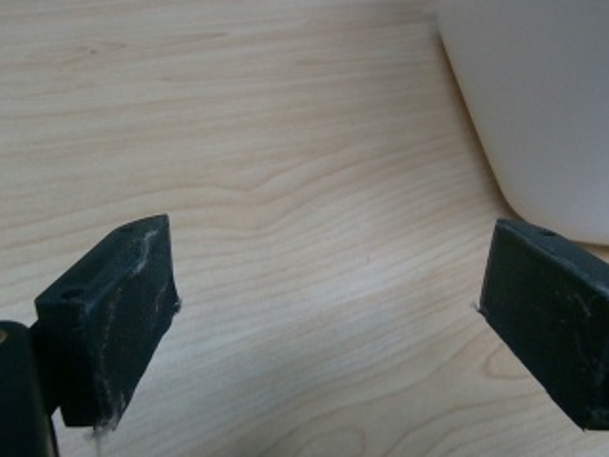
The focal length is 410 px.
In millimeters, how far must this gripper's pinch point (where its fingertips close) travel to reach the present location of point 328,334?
55

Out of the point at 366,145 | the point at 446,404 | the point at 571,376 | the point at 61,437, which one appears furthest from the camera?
the point at 366,145

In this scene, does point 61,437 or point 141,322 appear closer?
point 141,322

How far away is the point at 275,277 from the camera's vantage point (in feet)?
0.565

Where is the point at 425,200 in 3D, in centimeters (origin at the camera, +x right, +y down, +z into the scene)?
(6.0, -1.4, 20.9)

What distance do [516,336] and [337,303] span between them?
82mm

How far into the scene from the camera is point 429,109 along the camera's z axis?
26.2cm

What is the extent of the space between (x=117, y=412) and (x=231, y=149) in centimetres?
16.6

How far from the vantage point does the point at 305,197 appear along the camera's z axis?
0.666ft

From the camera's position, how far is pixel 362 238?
19.0cm

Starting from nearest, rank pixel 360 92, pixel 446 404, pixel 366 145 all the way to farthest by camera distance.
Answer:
1. pixel 446 404
2. pixel 366 145
3. pixel 360 92

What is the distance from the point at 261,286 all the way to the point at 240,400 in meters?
0.046

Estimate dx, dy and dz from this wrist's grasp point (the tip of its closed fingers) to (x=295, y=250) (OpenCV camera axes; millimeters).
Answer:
(-10, 2, 68)

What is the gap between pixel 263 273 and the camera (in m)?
0.172

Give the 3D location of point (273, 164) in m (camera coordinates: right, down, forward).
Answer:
(-0.017, -0.033, 0.215)

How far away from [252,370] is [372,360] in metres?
0.044

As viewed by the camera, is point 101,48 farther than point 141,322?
Yes

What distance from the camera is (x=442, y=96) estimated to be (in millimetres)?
274

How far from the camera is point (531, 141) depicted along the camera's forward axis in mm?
194

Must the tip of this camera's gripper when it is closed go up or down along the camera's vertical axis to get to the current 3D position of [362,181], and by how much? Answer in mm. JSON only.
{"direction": "up", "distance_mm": 32}

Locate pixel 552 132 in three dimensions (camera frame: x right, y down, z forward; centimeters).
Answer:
(10.9, -4.2, 18.4)

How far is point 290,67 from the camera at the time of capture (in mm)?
279

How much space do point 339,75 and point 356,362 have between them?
0.199 metres

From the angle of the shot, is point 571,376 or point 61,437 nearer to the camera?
point 571,376

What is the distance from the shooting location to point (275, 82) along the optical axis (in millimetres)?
266

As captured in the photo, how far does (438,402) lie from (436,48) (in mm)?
269

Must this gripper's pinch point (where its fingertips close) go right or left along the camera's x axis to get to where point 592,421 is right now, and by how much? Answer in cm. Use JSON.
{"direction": "right", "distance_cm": 4.5}
